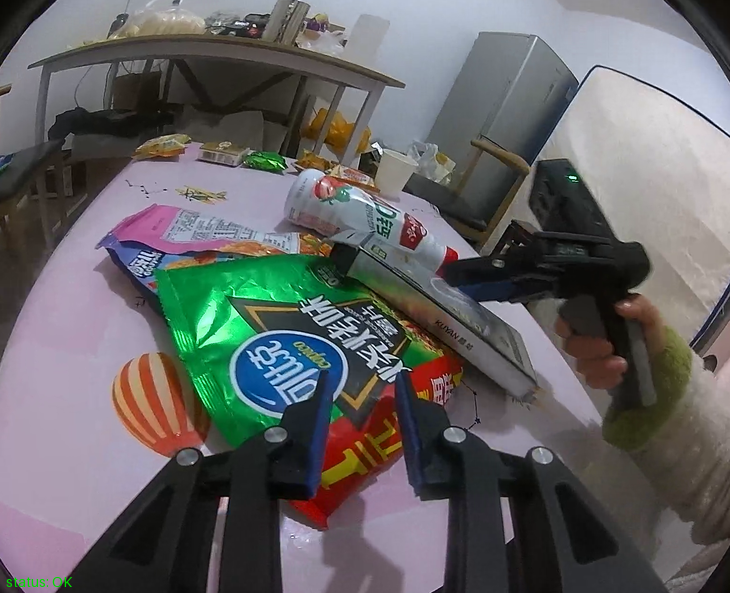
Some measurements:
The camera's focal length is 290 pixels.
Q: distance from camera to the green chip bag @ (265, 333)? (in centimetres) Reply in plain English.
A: I'd say 15 centimeters.
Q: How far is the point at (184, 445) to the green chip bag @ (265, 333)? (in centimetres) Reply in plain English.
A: Somewhere around 8 centimeters.
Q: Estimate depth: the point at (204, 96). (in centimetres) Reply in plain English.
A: It's 116 centimeters away.
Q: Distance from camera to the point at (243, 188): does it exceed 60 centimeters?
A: No.
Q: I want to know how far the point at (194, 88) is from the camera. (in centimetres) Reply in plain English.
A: The point at (194, 88) sits about 111 centimeters away.
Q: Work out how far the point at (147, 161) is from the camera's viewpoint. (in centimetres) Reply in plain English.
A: Close to 32 centimeters.
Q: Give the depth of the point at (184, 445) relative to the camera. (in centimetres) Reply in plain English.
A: About 11 centimeters from the camera.
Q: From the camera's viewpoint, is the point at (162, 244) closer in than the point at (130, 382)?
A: No.
